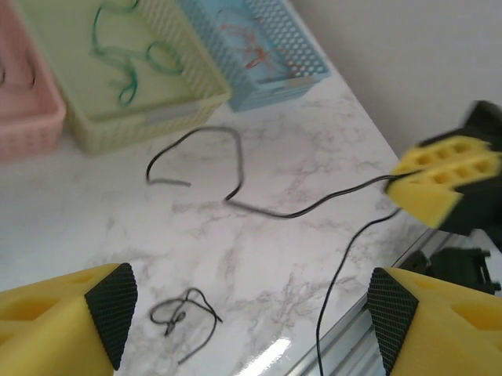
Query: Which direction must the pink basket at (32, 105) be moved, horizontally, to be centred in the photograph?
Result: Right.
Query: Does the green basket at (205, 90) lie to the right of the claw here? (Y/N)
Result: N.
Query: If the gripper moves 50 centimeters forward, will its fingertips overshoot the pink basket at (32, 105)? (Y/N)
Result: Y.
